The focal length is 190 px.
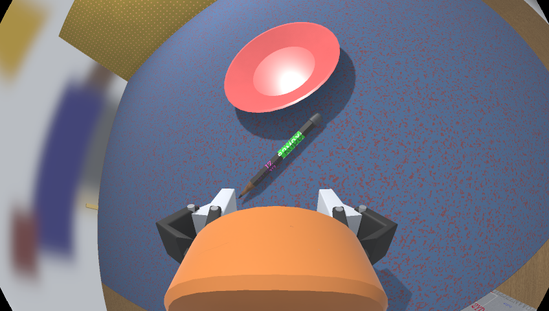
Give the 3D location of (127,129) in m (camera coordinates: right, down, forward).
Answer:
(-0.423, -0.076, 0.429)

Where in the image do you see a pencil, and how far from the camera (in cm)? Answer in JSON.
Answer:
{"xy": [283, 152], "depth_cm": 17.7}

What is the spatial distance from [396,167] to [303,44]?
18.7 centimetres

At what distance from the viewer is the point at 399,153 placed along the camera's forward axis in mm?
139

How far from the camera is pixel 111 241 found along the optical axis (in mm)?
319

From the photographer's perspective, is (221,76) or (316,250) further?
(221,76)

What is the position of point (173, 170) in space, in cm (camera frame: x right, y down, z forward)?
(-15.4, 2.3, 25.9)

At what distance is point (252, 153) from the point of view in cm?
20.4

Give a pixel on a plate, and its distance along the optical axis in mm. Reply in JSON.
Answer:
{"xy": [281, 67], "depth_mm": 223}

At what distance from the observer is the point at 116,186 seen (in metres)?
0.364

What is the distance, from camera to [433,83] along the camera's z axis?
13.7cm

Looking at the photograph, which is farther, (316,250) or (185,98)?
(185,98)

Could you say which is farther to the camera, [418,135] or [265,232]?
[418,135]

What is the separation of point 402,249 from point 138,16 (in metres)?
0.898

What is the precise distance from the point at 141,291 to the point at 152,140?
29.6 centimetres

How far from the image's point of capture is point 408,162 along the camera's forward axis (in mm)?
133

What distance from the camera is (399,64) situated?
0.160 meters

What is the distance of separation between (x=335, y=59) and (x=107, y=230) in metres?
0.624

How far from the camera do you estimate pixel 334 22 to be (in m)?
0.218
